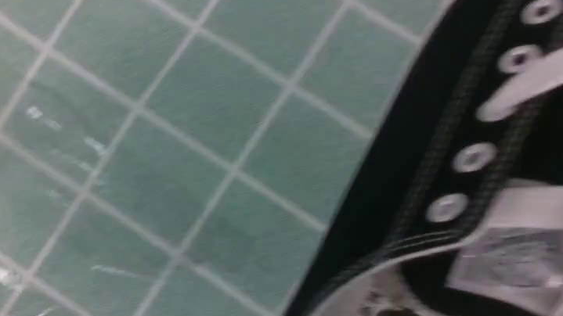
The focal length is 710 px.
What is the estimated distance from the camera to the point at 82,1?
0.29 metres

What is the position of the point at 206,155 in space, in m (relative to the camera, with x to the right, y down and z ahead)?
(-0.030, -0.001, 0.283)

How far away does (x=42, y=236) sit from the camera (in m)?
0.28

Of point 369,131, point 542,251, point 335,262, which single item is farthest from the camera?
point 369,131

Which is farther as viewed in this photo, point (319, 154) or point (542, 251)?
point (319, 154)

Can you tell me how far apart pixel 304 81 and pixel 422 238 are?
0.332 feet

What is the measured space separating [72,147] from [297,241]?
3.95 inches

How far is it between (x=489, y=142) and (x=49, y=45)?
183 mm

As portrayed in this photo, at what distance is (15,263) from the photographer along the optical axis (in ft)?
0.93

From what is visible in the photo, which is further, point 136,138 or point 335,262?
point 136,138

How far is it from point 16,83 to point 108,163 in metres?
0.05

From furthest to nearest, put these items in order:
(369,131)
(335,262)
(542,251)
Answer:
(369,131) → (335,262) → (542,251)

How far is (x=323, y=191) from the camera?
27.9 cm

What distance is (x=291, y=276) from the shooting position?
0.909 ft

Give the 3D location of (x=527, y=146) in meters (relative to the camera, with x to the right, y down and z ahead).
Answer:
(0.068, -0.003, 0.201)

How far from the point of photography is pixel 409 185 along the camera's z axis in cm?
21.2

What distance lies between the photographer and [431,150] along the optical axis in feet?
0.70

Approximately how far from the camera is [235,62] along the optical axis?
28.5cm

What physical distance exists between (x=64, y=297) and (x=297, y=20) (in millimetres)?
146

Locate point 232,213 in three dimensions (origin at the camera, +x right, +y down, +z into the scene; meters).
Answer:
(-0.019, 0.022, 0.281)

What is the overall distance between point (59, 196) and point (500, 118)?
0.17 m

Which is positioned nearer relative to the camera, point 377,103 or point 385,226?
point 385,226

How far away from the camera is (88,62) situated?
0.952 ft
